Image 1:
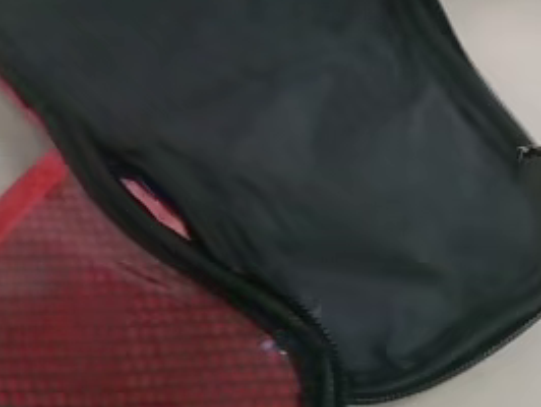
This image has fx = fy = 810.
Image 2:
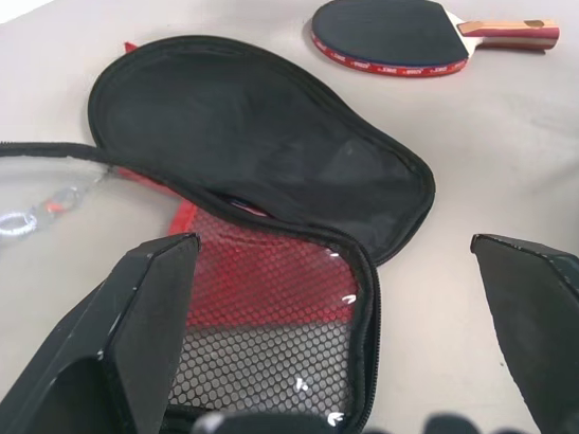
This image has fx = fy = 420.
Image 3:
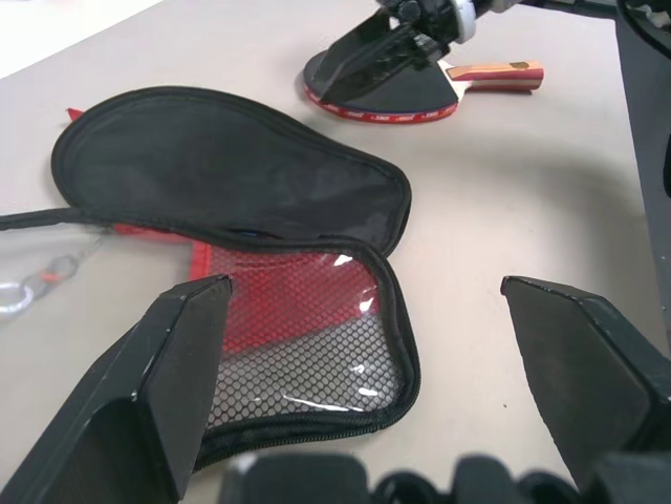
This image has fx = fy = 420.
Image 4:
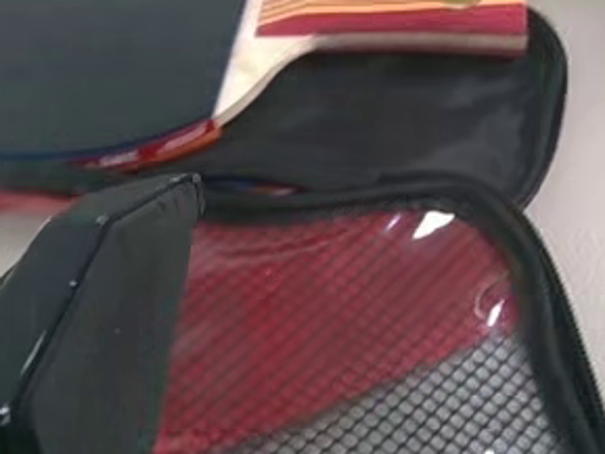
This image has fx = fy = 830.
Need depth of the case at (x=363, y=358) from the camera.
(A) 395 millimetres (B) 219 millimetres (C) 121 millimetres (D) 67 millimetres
B
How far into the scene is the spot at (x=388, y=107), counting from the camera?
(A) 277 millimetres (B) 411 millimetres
A
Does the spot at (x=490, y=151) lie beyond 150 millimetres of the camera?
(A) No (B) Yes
B
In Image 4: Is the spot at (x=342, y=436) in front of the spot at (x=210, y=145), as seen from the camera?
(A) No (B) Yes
B
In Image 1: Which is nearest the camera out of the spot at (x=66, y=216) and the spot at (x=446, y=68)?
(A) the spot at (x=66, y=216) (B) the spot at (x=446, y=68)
A
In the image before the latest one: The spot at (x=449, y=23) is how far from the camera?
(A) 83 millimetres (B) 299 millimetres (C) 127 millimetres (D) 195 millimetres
B
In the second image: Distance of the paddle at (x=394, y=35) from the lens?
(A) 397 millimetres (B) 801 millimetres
A
